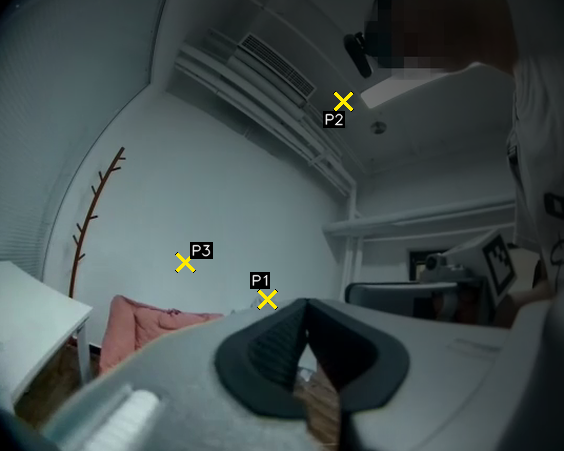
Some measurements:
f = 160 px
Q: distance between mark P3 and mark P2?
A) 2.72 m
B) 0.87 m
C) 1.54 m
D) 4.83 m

A

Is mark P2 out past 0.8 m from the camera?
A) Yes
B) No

A

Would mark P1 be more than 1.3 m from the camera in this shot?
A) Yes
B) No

A

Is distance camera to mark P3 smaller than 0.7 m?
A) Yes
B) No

B

